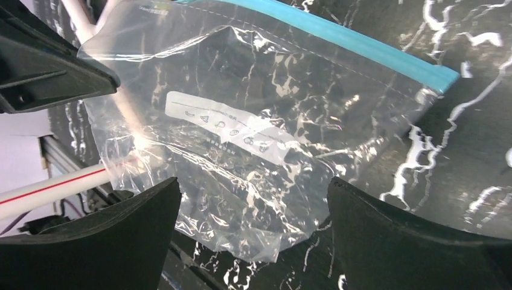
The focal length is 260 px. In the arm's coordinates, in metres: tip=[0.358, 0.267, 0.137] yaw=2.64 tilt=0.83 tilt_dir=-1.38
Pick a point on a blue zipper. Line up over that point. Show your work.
Blue zipper: pixel (434, 75)
Going straight down, the gripper lands at: (326, 139)
Gap right in the image ≈ 0.078 m
Gap up in the image ≈ 0.058 m
Image right, in the arm's axes = (cos(yaw), sin(yaw)) = (cos(2.64), sin(2.64)) = (-0.877, 0.481)
Image up, in the arm's axes = (-sin(yaw), cos(yaw)) = (-0.481, -0.877)
Move = gap right × image right + gap up × image up = 0.078 × (-0.877, 0.481) + 0.058 × (-0.481, -0.877) = (-0.096, -0.013) m
Target = tip + move = (0.358, 0.267) + (-0.096, -0.013) = (0.262, 0.254) m
Distance to move = √((-0.096)² + (-0.013)²) = 0.097 m
Lined up before the move (within 0.02 m)? 0.097 ≥ 0.02, so no
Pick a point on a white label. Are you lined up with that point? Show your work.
White label: pixel (244, 130)
Going straight down, the gripper lands at: (326, 139)
Gap right in the image ≈ -0.097 m
Gap up in the image ≈ -0.003 m
Image right, in the arm's axes = (cos(yaw), sin(yaw)) = (cos(2.64), sin(2.64)) = (-0.877, 0.481)
Image up, in the arm's axes = (-sin(yaw), cos(yaw)) = (-0.481, -0.877)
Move = gap right × image right + gap up × image up = -0.097 × (-0.877, 0.481) + (-0.003) × (-0.481, -0.877) = (0.087, -0.044) m
Target = tip + move = (0.358, 0.267) + (0.087, -0.044) = (0.445, 0.223) m
Distance to move = √(0.087² + (-0.044)²) = 0.097 m
Lined up (within 0.02 m)? 0.097 ≥ 0.02, so no
